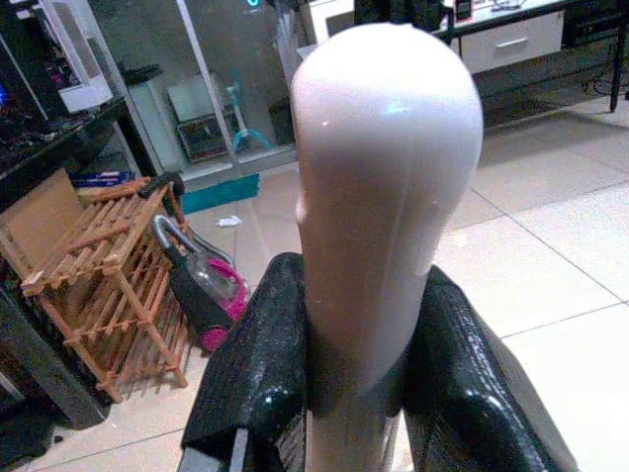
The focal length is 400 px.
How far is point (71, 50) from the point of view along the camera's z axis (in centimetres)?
152.8

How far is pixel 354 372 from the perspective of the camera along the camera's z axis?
66mm

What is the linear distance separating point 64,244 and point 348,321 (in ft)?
4.051

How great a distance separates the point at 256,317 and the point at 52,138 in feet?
4.816

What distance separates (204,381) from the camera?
0.199ft

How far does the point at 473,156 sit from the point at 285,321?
38 millimetres

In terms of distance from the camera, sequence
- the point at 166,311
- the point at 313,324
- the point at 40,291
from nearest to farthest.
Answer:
the point at 313,324
the point at 40,291
the point at 166,311

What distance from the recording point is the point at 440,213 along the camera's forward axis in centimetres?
5.6

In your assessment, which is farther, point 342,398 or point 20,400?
point 20,400

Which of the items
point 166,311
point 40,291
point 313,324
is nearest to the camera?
point 313,324

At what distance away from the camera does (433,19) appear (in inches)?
47.42

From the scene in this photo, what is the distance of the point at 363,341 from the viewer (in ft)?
0.204

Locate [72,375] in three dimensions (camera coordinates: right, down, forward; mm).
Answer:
(-604, 349, 1008)

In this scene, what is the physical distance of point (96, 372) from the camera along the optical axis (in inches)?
41.54

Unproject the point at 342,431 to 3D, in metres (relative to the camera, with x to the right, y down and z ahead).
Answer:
(0.005, 0.038, 0.077)

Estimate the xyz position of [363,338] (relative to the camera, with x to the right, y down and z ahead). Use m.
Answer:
(0.007, 0.016, 0.062)

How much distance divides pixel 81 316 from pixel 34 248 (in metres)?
0.210

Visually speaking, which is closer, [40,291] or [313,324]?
[313,324]

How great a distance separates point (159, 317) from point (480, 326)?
50.11 inches

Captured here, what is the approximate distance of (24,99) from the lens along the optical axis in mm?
1207

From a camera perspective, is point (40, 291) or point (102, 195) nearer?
point (40, 291)

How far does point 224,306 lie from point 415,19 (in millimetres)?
979

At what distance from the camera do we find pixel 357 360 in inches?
2.55
